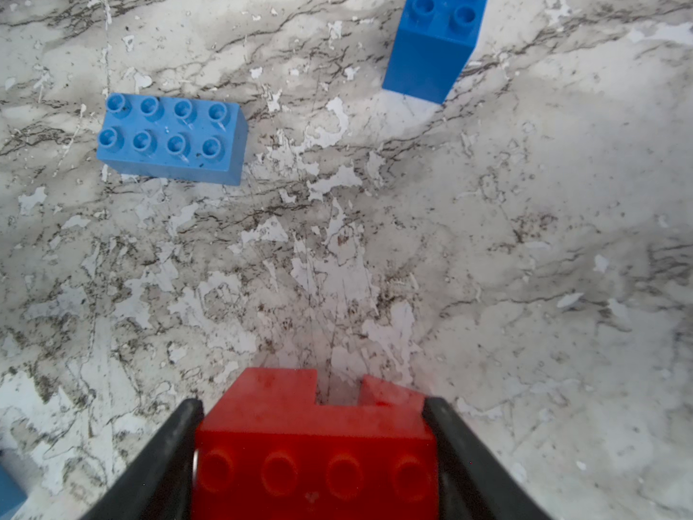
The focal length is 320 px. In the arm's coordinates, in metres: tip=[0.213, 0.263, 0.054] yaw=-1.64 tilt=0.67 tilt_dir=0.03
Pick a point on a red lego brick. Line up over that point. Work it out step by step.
Red lego brick: at (298, 463)
Going straight down, the gripper lands at: (307, 421)
Gap right in the image ~ 0.000 m
Gap up in the image ~ -0.002 m
Image right, in the arm's axes = (cos(yaw), sin(yaw)) = (cos(-1.64), sin(-1.64)) = (-0.069, -0.998)
Image up, in the arm's axes = (-sin(yaw), cos(yaw)) = (0.998, -0.069)
Move = gap right * image right + gap up * image up = 0.000 * (-0.069, -0.998) + (-0.002) * (0.998, -0.069) = (-0.002, 0.000) m
Goal = tip + move = (0.213, 0.263) + (-0.002, 0.000) = (0.211, 0.263) m
Length of the move = sqrt((-0.002)**2 + 0.000**2) = 0.002 m
Lined up already (within 0.02 m)? 0.002 < 0.02, so yes
